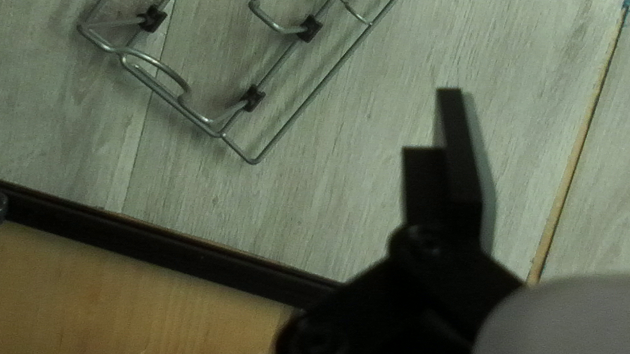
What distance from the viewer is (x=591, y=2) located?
0.46m

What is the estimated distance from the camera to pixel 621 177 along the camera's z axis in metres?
0.49

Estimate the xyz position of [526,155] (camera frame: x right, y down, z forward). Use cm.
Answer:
(15.5, -1.6, 49.4)

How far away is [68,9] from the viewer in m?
0.52

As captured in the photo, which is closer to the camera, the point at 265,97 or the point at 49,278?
the point at 265,97

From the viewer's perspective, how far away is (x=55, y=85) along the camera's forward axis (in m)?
0.53

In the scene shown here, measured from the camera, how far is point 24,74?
1.749 ft

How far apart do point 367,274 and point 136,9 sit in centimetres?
44.6

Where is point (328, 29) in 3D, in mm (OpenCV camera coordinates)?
(10, -107, 494)

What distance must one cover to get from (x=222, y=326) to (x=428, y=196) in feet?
1.50

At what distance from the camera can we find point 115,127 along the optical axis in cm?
53.3

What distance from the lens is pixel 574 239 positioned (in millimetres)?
504

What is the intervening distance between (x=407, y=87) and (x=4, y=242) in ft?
1.09

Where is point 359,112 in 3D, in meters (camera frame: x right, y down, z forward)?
(0.033, -0.047, 0.504)

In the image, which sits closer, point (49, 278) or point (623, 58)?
point (623, 58)

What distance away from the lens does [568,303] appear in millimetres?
76

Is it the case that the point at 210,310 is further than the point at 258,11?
Yes

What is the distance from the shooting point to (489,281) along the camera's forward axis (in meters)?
0.10

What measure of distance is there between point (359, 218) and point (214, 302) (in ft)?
0.43

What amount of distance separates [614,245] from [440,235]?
44.6 cm

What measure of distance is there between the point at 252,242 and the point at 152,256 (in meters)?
0.07
